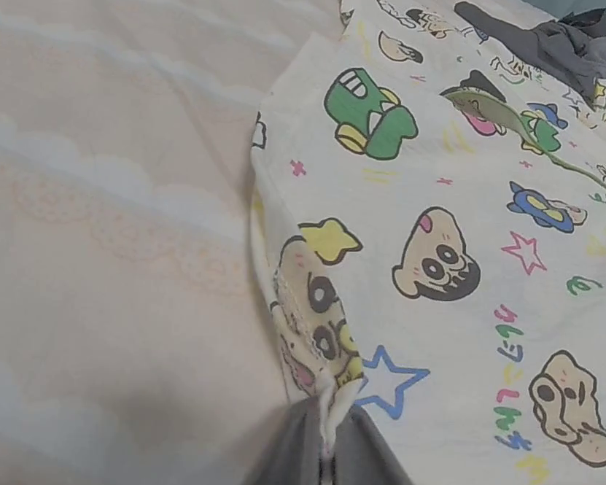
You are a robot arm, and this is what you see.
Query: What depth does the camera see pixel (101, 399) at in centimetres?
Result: 8.1 cm
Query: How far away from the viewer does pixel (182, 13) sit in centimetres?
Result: 20.7 cm
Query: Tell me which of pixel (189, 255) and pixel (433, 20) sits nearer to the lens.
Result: pixel (189, 255)
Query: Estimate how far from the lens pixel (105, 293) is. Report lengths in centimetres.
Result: 9.6 cm
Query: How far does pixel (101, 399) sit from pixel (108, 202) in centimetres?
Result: 6.1 cm
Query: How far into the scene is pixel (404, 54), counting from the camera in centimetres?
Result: 25.1 cm
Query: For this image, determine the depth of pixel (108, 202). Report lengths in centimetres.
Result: 11.3 cm
